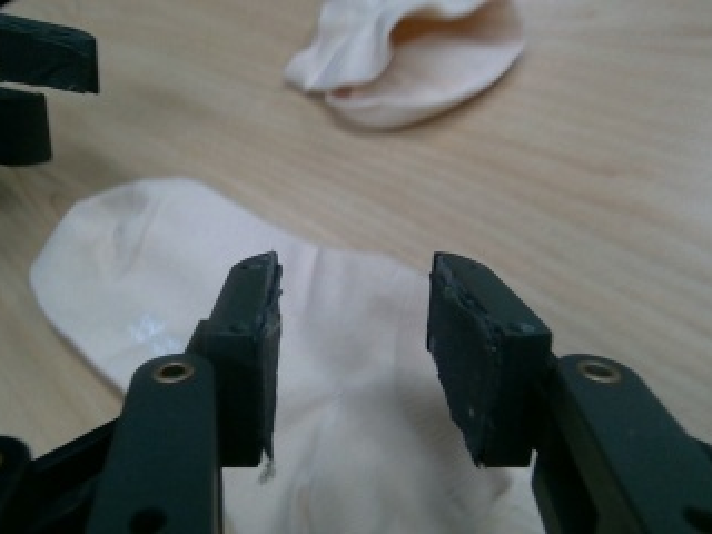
Measured from the camera, the farther of point (630, 256) and point (94, 172) is point (94, 172).
Point (119, 359) lies at roughly 0.16m from the camera.
Of the two, point (274, 481) and point (501, 67), the one nearest the camera is point (274, 481).
Looking at point (163, 452) and point (704, 290), the one further back is point (704, 290).
Point (274, 481) and point (119, 359) sit about 0.07m from each other.
